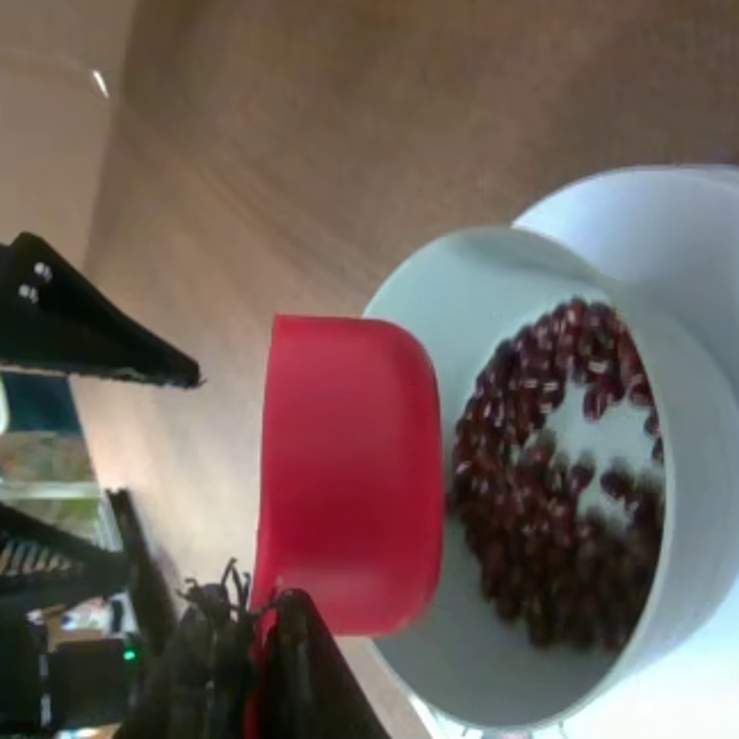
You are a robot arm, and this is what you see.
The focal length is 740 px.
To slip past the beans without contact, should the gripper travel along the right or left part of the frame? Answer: left
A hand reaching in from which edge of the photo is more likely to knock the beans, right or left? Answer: right
